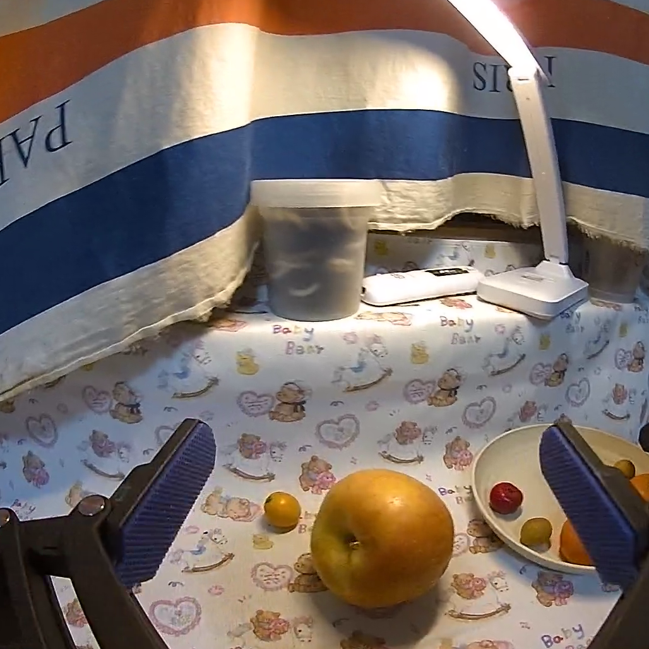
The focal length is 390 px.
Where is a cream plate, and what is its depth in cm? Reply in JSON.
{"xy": [507, 457], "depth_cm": 33.6}
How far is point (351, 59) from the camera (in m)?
0.290
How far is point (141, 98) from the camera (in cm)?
18.1
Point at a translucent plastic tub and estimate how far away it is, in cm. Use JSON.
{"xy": [314, 220], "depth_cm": 26.8}
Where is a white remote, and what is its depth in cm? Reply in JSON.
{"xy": [406, 286], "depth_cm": 34.8}
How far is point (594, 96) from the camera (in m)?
0.285
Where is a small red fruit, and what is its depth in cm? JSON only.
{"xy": [504, 497], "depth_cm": 26.6}
